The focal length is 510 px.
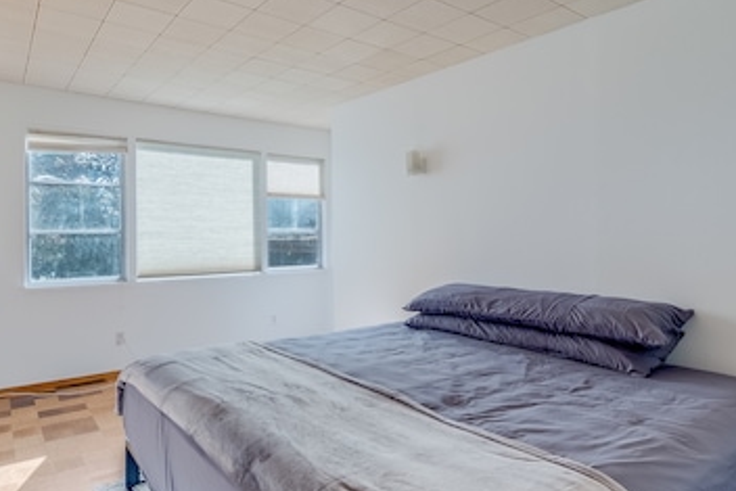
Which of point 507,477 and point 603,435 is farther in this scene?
point 603,435

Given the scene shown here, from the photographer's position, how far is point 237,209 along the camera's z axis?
5.32 meters

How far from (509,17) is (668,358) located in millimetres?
2044

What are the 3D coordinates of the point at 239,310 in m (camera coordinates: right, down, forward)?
(-1.40, 0.70, 5.25)

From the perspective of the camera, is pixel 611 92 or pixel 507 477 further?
pixel 611 92

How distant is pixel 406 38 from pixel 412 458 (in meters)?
2.76

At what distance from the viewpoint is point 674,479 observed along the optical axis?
1402mm

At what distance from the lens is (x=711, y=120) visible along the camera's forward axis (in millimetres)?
2724

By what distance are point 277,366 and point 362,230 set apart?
254 centimetres

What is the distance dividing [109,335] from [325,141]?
322cm

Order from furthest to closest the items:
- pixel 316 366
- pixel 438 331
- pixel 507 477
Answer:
pixel 438 331 > pixel 316 366 > pixel 507 477

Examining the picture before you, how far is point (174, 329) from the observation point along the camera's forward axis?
475 centimetres

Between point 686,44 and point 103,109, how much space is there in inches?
165

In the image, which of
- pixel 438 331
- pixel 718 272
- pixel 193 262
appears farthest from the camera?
pixel 193 262

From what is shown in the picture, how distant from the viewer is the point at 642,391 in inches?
83.4

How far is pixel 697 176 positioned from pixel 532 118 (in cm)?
101

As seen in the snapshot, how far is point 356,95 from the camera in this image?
460 centimetres

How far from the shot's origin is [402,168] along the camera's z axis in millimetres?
4261

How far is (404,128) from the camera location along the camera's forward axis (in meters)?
4.27

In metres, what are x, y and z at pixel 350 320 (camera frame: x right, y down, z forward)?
(-0.20, 0.72, 4.75)

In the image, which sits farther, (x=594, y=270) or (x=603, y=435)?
(x=594, y=270)

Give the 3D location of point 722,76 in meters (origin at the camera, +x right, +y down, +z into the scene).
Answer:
(1.64, -0.78, 2.70)

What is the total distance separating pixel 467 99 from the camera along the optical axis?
3.83 meters
